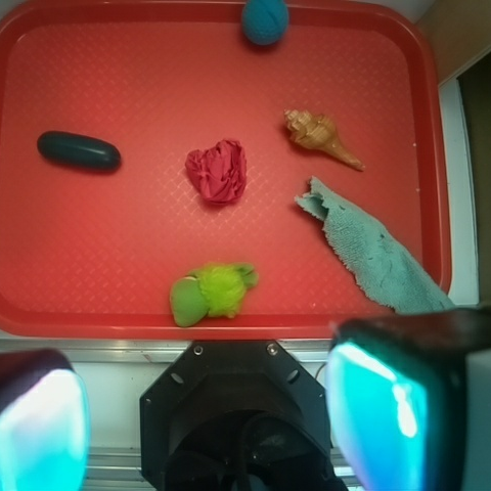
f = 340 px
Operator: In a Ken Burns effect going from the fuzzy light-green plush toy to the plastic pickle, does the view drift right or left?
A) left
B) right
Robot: A) left
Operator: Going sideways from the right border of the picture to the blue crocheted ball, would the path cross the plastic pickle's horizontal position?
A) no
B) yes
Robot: A) no
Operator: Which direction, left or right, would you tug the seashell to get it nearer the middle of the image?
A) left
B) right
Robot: A) left
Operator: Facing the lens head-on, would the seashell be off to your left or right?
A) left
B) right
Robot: A) left
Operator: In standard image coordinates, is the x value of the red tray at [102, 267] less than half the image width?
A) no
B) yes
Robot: B) yes
